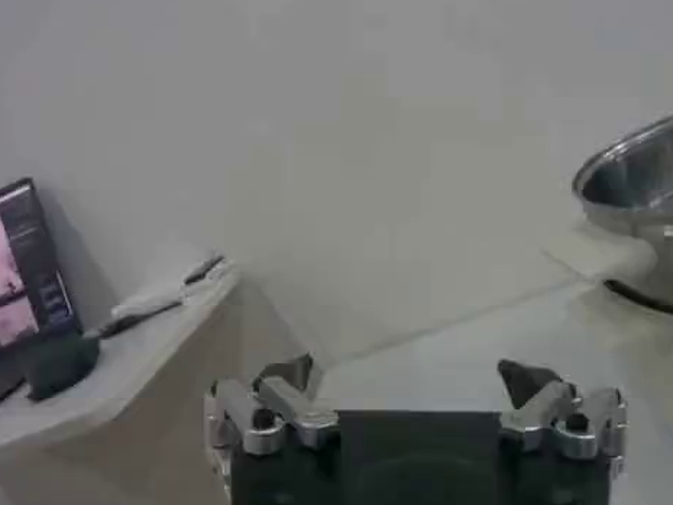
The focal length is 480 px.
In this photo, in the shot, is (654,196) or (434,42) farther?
(434,42)

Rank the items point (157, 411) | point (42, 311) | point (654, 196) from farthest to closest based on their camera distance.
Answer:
point (157, 411)
point (42, 311)
point (654, 196)

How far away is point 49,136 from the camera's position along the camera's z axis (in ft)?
2.57

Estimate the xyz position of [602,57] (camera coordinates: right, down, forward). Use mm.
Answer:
(345, -253, 582)

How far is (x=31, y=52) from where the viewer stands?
751 millimetres

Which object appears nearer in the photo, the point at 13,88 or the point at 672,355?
the point at 672,355

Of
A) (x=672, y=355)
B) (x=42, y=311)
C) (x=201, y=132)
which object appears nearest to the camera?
(x=672, y=355)

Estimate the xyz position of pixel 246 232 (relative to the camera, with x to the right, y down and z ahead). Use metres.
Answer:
(-0.135, -0.031, 0.754)

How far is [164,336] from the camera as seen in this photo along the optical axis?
58.2 cm

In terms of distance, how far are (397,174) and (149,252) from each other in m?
0.42

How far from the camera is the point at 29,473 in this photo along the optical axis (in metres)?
0.95

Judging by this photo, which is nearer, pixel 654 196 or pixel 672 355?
pixel 672 355

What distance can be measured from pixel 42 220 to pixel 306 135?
1.447 feet

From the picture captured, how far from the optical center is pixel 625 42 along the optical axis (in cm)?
57.1

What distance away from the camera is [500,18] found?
0.59 meters

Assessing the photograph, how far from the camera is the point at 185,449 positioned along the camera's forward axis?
0.88 m

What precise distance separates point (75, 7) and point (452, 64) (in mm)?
538

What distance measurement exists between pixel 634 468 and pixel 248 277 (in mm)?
574

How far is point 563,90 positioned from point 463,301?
0.33 metres

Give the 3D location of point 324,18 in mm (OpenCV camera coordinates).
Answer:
(-14, -314, 644)

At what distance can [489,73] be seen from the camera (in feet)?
2.02

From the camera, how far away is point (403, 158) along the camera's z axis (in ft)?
2.20

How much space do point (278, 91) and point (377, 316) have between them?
1.181 ft
